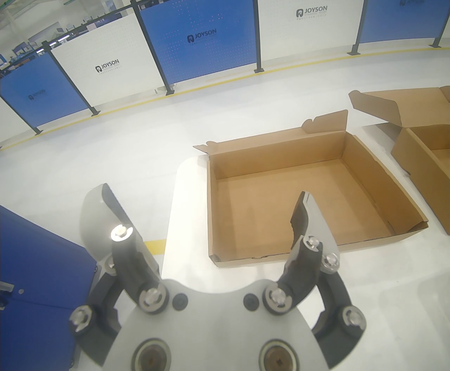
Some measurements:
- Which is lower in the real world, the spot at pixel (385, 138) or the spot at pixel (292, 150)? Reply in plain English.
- The spot at pixel (385, 138) is lower.
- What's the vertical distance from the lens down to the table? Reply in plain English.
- It's 31.3 cm up.
